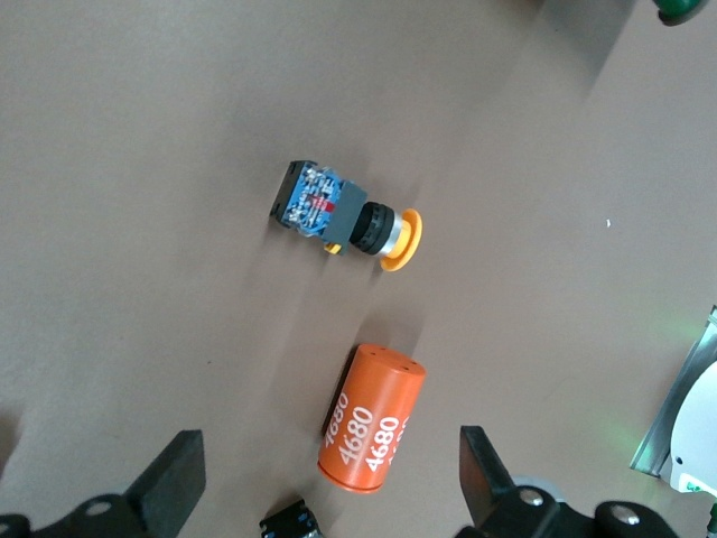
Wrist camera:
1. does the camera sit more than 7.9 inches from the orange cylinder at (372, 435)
Yes
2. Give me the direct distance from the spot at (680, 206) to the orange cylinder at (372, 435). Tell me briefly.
Roughly 13.7 inches.
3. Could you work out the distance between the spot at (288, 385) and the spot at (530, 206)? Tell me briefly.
roughly 8.3 inches
